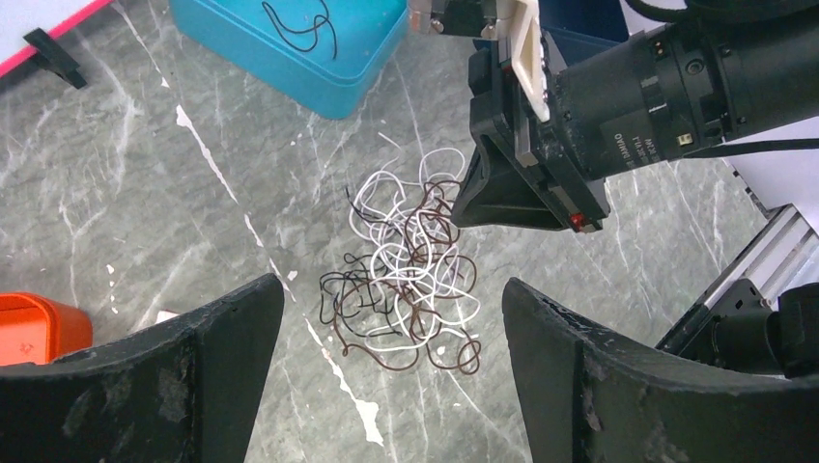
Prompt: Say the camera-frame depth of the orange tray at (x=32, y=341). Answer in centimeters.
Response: 27.2 centimetres

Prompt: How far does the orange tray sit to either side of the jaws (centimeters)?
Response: left: 24.2 centimetres

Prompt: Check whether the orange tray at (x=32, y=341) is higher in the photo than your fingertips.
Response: no

